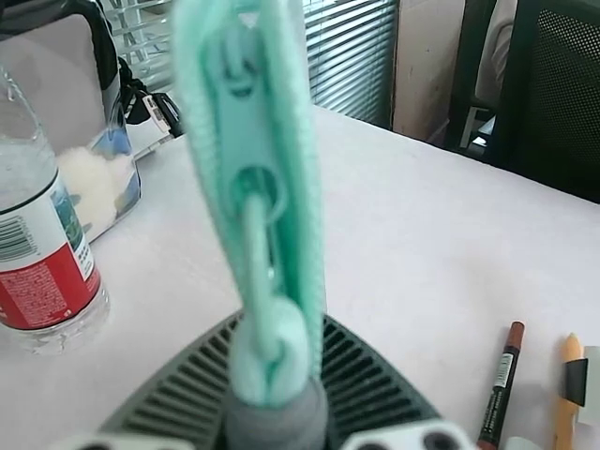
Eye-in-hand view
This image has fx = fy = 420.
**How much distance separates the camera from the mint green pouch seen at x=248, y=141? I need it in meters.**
0.07

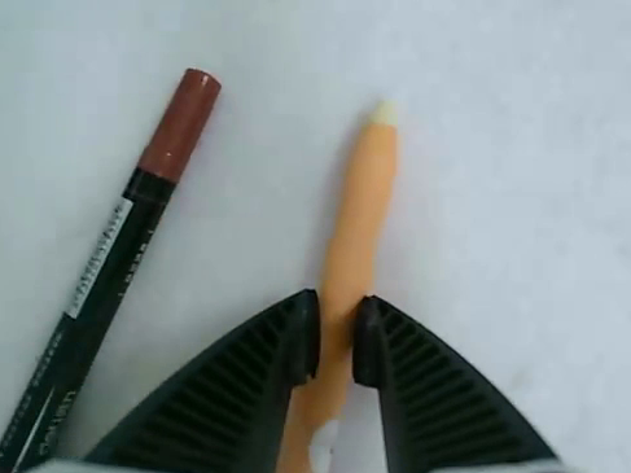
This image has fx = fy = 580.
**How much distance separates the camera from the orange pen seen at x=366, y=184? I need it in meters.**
0.14

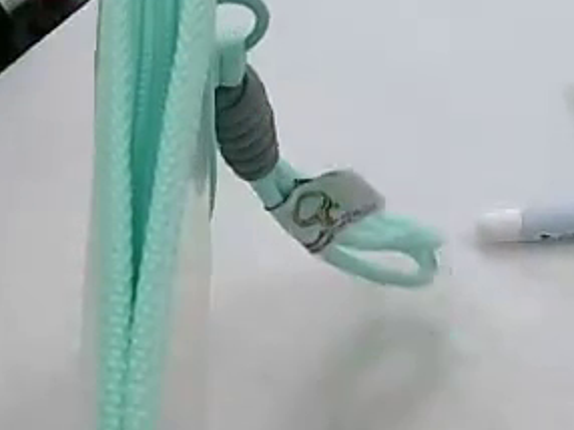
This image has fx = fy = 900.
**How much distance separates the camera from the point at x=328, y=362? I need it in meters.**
0.34

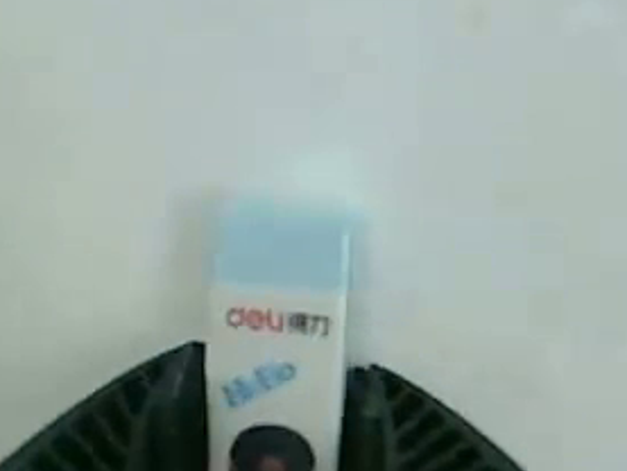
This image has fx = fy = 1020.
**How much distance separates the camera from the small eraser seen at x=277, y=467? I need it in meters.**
0.13

